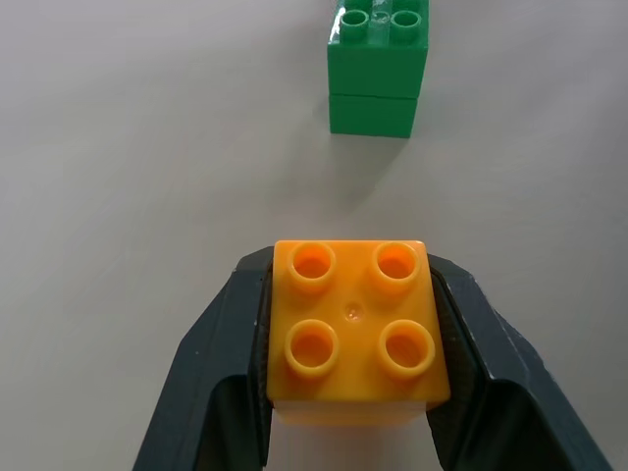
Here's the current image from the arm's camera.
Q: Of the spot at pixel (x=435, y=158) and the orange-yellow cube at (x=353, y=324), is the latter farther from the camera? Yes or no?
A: No.
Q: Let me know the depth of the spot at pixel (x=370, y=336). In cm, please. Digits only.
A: 7.4
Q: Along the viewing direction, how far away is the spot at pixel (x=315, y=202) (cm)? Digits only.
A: 14.0
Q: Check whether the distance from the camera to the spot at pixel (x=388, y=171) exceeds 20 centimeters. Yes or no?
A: No.
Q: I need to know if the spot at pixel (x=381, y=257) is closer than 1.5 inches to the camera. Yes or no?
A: No.
